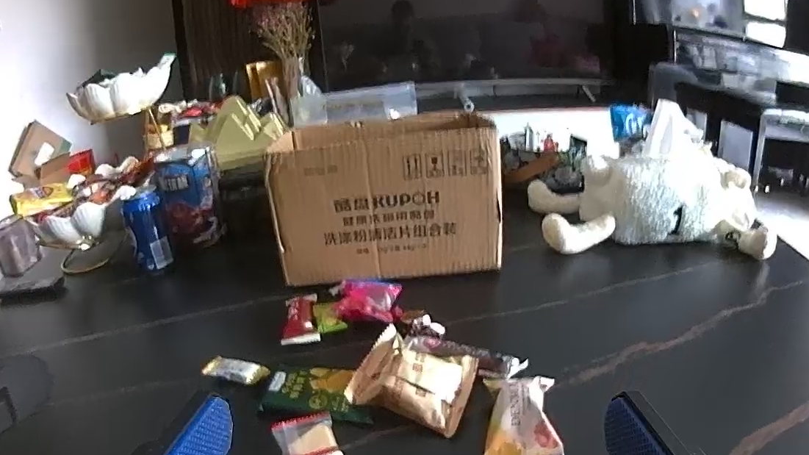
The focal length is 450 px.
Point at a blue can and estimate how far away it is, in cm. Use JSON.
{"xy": [146, 230], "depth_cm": 51.5}
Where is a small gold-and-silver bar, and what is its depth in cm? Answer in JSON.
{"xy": [236, 369], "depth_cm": 35.6}
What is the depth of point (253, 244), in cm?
60.7
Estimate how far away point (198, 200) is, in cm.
58.1
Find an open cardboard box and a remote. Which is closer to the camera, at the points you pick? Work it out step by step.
Open cardboard box: at (385, 200), depth ~ 44.1 cm
Remote: at (31, 287), depth ~ 51.0 cm
Depths: 44.1 < 51.0
Closer to the camera: open cardboard box
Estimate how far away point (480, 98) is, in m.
1.756
